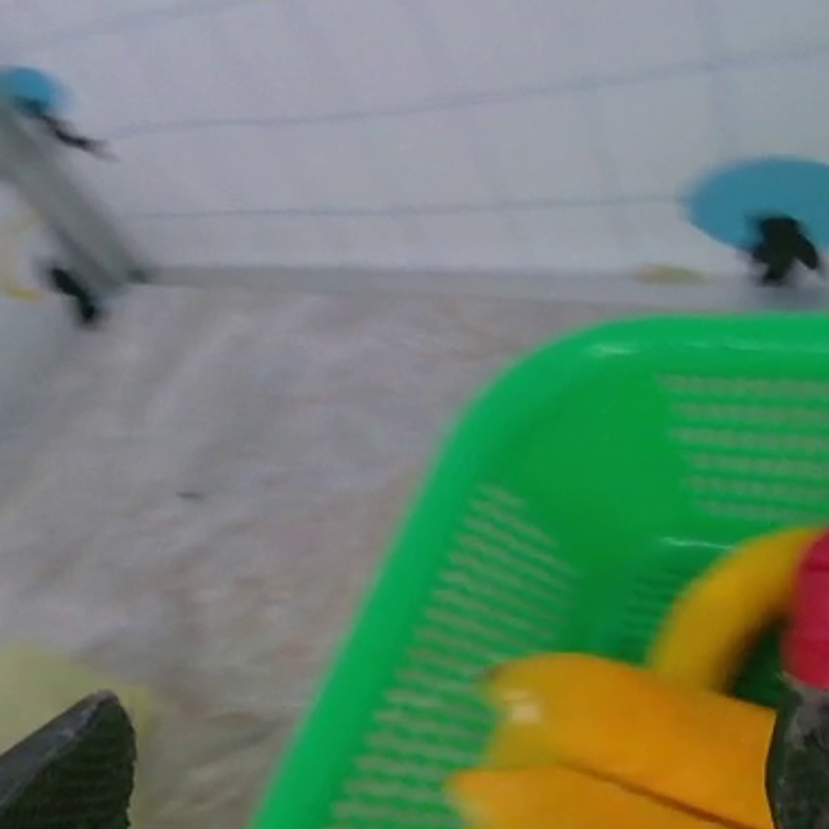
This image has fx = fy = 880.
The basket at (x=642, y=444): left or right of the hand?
right
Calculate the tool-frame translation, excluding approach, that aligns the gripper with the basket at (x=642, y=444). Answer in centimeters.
7 cm right, 8 cm down
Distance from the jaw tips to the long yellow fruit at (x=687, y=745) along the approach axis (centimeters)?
10 cm
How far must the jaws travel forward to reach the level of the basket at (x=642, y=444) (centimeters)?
22 cm
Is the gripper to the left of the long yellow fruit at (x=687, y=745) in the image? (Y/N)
Y
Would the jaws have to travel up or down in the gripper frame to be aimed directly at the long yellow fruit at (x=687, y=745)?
down
